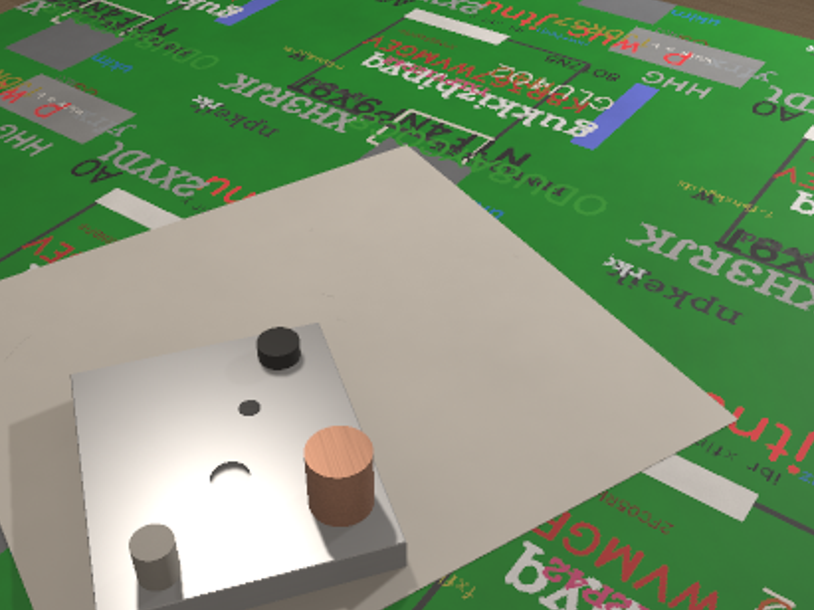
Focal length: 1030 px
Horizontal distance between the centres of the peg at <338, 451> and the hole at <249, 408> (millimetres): 66
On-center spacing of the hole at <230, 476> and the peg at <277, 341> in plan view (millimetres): 74
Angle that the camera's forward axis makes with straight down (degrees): 50
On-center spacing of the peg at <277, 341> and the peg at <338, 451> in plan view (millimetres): 90
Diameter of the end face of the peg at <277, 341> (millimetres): 20
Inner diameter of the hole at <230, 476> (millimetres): 16
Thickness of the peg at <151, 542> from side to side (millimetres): 17
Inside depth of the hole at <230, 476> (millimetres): 3
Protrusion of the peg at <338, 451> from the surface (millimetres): 29
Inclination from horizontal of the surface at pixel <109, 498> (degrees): 0
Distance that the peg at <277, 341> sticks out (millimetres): 9
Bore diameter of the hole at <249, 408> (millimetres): 10
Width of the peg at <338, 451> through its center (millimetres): 26
